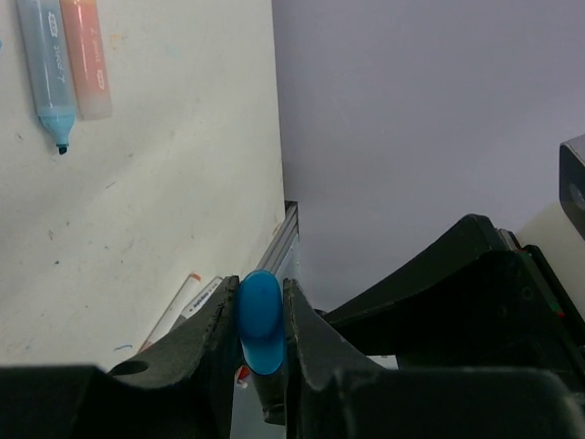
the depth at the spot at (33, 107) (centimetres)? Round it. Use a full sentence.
The z-distance from the camera to the spot at (33, 107) is 24 centimetres.
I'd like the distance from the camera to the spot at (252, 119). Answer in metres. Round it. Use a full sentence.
The spot at (252, 119) has a depth from the camera of 0.56 metres.
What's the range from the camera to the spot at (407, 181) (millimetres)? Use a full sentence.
In camera coordinates, the spot at (407, 181) has a depth of 717 millimetres.
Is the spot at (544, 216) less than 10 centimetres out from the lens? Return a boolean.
False
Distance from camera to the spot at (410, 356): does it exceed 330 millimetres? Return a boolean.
False
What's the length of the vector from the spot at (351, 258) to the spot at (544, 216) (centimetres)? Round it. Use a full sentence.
The actual distance between the spot at (351, 258) and the spot at (544, 216) is close to 68 centimetres.
